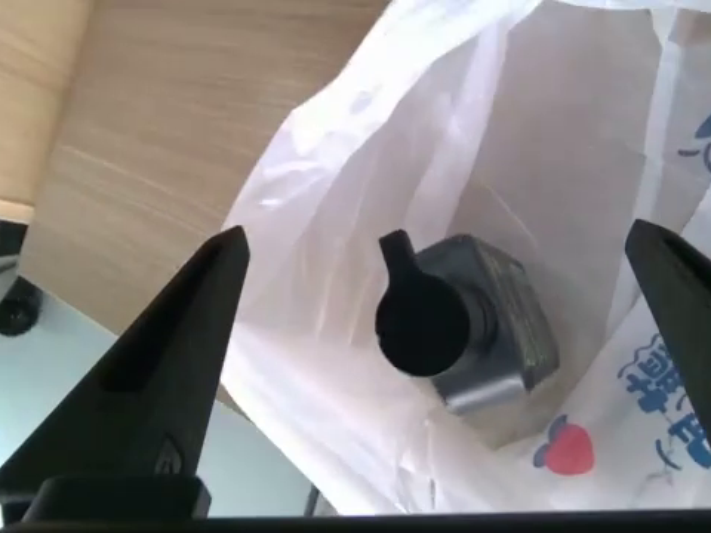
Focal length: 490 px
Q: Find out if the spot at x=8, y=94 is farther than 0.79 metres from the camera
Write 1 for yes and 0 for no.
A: 0
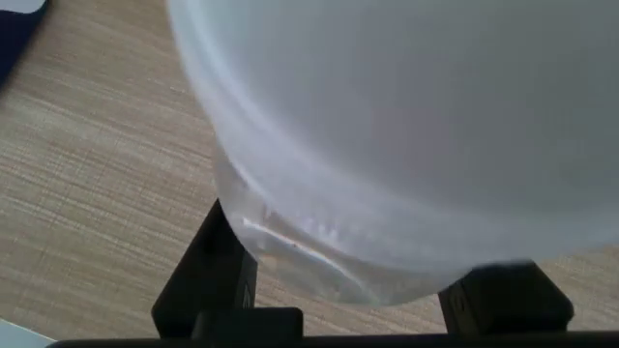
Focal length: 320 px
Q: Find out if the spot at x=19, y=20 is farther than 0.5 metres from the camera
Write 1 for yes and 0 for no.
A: 0
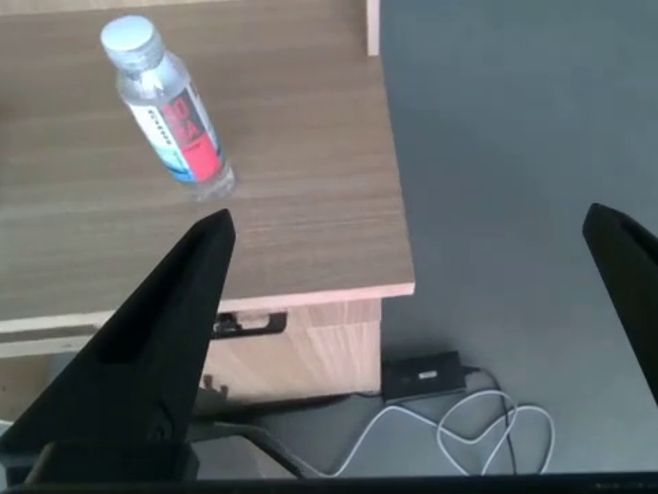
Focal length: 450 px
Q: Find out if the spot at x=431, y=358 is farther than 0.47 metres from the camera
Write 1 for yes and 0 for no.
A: 1
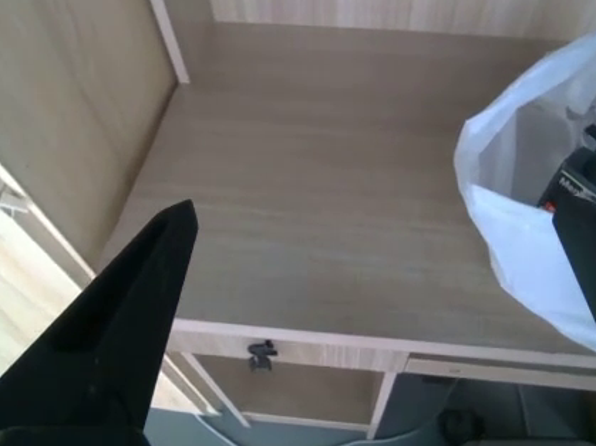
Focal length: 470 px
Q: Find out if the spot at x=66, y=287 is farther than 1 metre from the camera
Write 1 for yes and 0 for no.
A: 0
